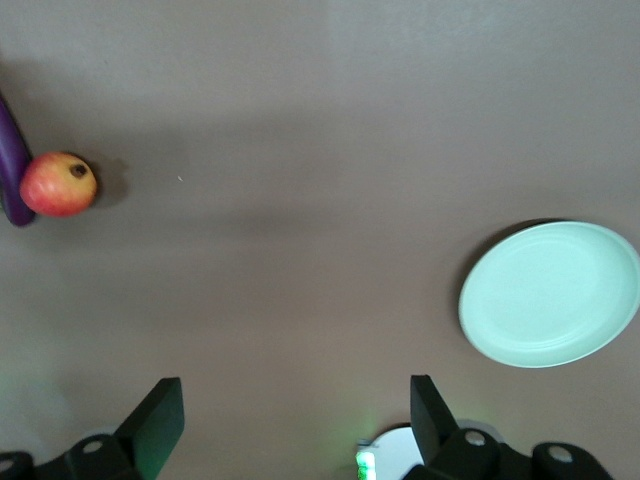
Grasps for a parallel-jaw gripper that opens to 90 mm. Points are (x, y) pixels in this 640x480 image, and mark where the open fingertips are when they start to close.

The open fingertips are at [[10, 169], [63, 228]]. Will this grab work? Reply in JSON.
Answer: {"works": false, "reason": "slips"}

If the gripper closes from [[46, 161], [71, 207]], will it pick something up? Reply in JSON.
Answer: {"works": false, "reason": "too_narrow"}

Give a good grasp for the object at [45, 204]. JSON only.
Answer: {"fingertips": [[38, 148], [83, 217]]}

